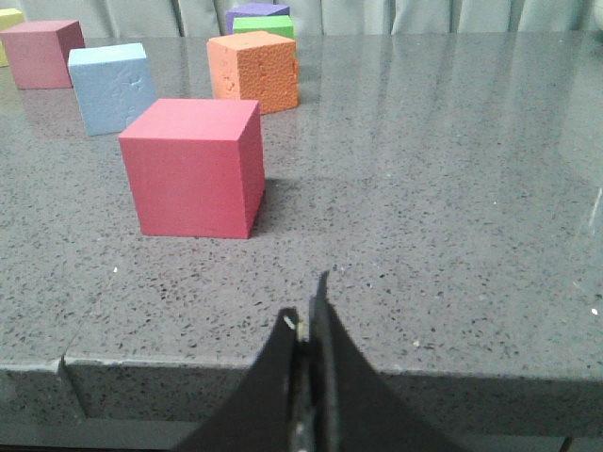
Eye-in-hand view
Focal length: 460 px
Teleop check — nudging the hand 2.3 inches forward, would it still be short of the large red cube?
Yes.
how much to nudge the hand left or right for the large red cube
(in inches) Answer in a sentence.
My estimate is 2.2 inches to the left.
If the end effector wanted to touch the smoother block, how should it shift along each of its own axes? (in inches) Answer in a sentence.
It needs 6.2 inches to the left, 1.4 inches up and 11.8 inches forward.
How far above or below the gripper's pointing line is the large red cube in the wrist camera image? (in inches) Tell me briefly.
Looks like 0.4 inches up.
